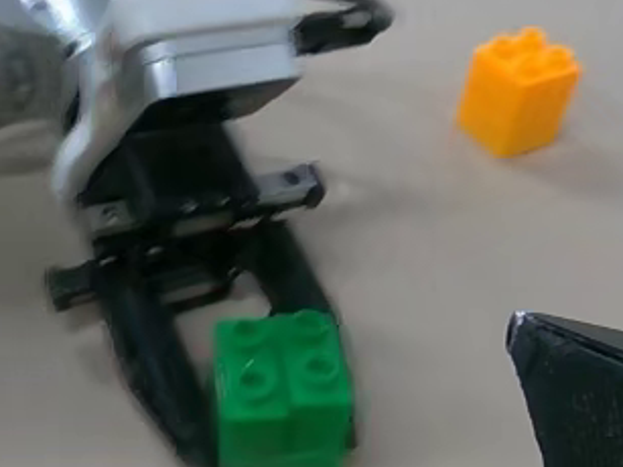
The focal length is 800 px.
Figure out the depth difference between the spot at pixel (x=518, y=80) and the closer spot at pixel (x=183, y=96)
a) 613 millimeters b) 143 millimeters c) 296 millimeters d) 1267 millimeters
b
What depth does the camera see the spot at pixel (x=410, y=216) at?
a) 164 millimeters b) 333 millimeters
b
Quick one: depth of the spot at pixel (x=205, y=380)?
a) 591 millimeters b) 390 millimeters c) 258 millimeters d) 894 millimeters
c
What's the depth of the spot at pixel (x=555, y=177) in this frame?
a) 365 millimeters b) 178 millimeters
a
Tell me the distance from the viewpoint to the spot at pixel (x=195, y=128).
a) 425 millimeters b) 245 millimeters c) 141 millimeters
b
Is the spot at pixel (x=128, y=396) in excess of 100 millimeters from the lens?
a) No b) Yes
b
